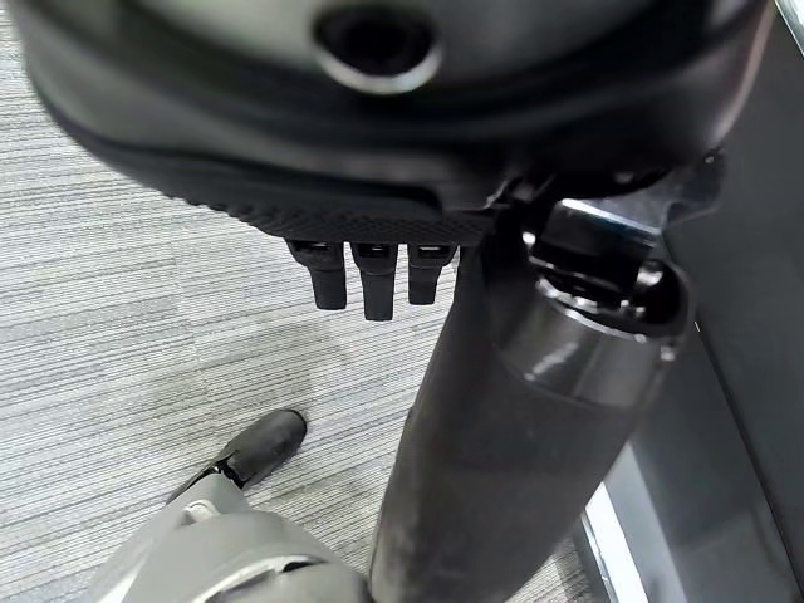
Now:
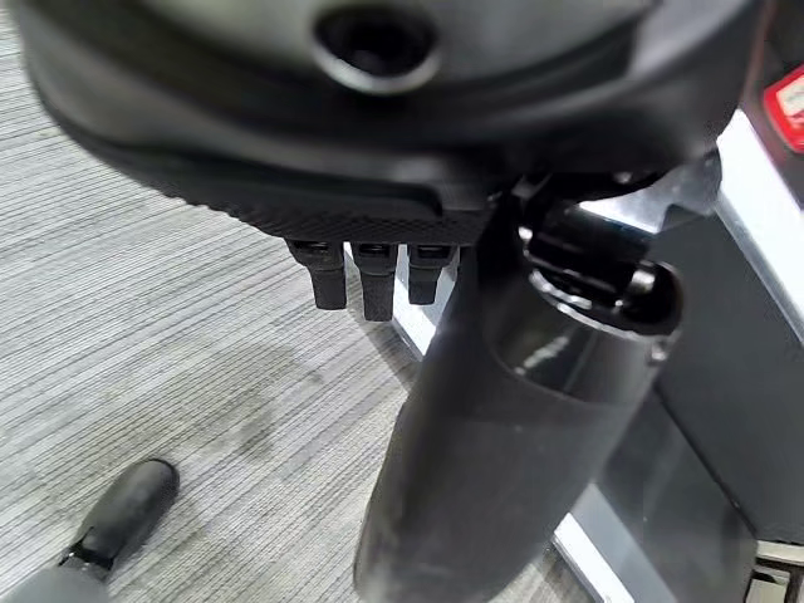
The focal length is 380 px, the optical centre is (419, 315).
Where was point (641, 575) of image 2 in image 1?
out of view
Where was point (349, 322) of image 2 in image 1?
hidden
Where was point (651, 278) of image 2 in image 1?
on the gripper
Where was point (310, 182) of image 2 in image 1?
on the gripper
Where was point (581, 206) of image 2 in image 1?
moved
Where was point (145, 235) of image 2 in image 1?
hidden
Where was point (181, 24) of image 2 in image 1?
on the gripper
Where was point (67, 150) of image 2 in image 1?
hidden
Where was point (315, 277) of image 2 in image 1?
on the gripper
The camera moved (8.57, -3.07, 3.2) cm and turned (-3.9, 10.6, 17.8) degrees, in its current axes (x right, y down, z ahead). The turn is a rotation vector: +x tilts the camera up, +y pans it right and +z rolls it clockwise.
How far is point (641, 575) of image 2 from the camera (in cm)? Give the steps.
Match in image 1: out of view, so can't triangulate
Depth by eye ≈ 56.6 cm
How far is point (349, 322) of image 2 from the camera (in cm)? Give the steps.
Match in image 1: hidden, so can't triangulate
Depth by eye ≈ 65.9 cm
